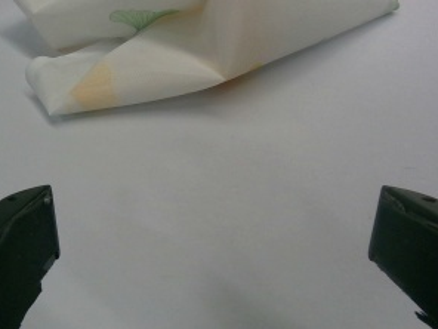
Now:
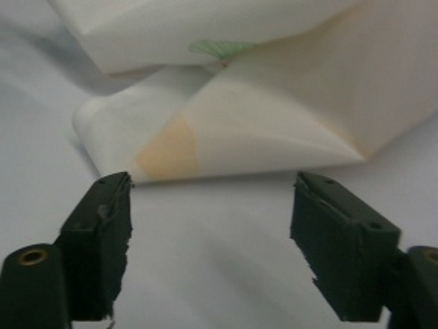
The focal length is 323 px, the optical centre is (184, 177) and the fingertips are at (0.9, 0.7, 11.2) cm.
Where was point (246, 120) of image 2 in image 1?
[150, 63]
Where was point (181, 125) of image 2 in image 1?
[102, 66]
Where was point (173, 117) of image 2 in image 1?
[97, 62]
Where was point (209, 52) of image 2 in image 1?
[125, 22]
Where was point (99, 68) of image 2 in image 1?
[50, 45]
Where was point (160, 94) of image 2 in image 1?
[93, 55]
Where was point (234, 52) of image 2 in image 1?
[144, 22]
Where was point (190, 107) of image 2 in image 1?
[110, 56]
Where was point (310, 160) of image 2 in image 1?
[194, 87]
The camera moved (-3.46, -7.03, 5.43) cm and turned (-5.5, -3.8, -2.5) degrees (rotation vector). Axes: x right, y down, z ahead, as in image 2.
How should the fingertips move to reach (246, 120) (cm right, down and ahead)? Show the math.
Same point in image 1: (150, 63)
Lens distortion: small
With the camera's turn undone = (150, 63) rotated by (5.5, 3.8, 2.5) degrees = (176, 26)
Disparity in y = 26 - 120 = -94 px
Pixels from centre = 26 - 177 = -151 px
Depth = (focal length * move down - pixels from centre * move ahead) / disparity = (323 * (-7.03) - (-151) * 5.43) / (-94) = (-2270.69 - (-819.93)) / (-94) = -1450.76 / (-94) = 15.4 cm
Right of the camera = (x - centre x) * depth / focal length = (246 - 184) * 15.4 / 323 = 3.0 cm
Down from the camera = (y - centre y) * depth / focal length = (120 - 177) * 15.4 / 323 = -2.7 cm
Offset = (right, down, depth) - fingertips = (3.0, -2.7, 15.4) - (0.9, 0.7, 11.2) = (2.1, -3.4, 4.2) cm
Is that point where the fingertips would close? no
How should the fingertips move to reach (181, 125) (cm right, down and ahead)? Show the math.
Same point in image 1: (102, 66)
Lens distortion: small
With the camera's turn undone = (102, 66) rotated by (5.5, 3.8, 2.5) degrees = (127, 29)
Disparity in y = 29 - 125 = -96 px
Pixels from centre = 29 - 177 = -148 px
Depth = (focal length * move down - pixels from centre * move ahead) / disparity = (323 * (-7.03) - (-148) * 5.43) / (-96) = (-2270.69 - (-803.64)) / (-96) = -1467.05 / (-96) = 15.3 cm
Right of the camera = (x - centre x) * depth / focal length = (181 - 184) * 15.3 / 323 = -0.1 cm
Down from the camera = (y - centre y) * depth / focal length = (125 - 177) * 15.3 / 323 = -2.5 cm
Offset = (right, down, depth) - fingertips = (-0.1, -2.5, 15.3) - (0.9, 0.7, 11.2) = (-1.0, -3.2, 4.1) cm
Is that point where the fingertips would close? no
